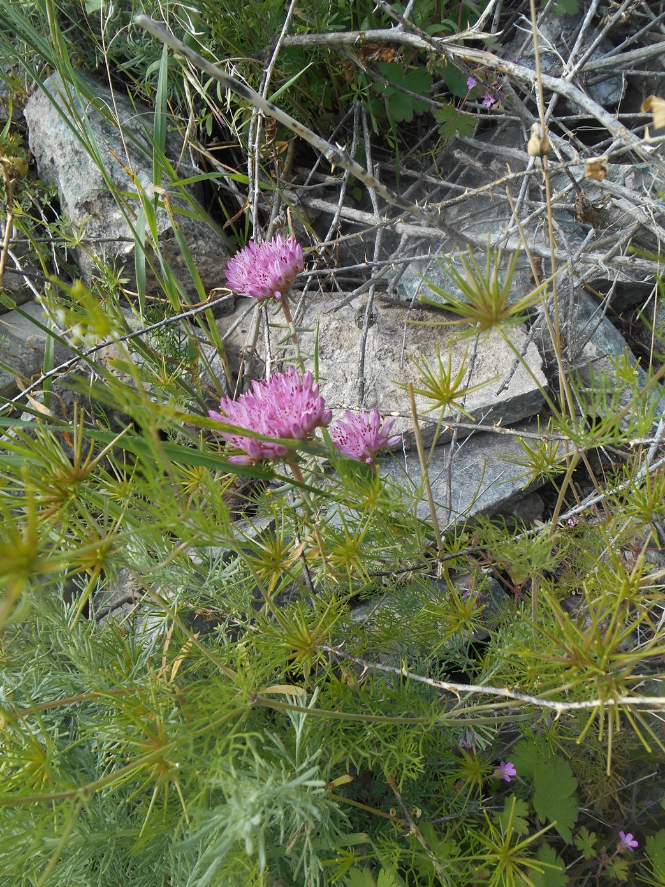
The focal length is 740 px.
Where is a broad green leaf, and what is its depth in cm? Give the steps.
Pixel: (556, 795)
Opposite edges: (549, 759), (567, 843)
Apparent size = √((567 − 549)² + (843 − 759)²) = 86 px
Physical size ≈ 4.3 cm
Distance = focal length × physical size ÷ apparent size = 740 × 4.3 ÷ 86 = 37.0 cm
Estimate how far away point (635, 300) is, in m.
0.534
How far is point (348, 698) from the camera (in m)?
0.348
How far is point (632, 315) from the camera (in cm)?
54.1
